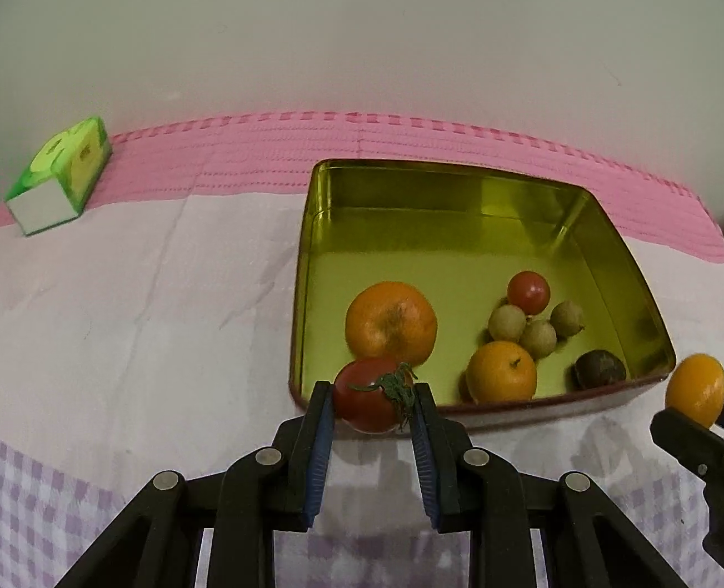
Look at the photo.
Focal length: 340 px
The estimated depth of the glossy red tomato at [372, 393] from the camera is 10 cm.
The camera's distance to the gold-lined metal tin at [485, 216] comes out to 27 cm.
When the spot at [639, 413] and the spot at [261, 51] are compared by distance to the camera, the closer is the spot at [639, 413].
Of the spot at [627, 225] and the spot at [361, 289], nearest the camera position is the spot at [361, 289].
The spot at [482, 135] lies at roughly 36 cm from the camera.
As far as I can tell, the spot at [405, 462] is 16 cm from the camera.
The depth of the spot at [569, 327] is 20 cm.
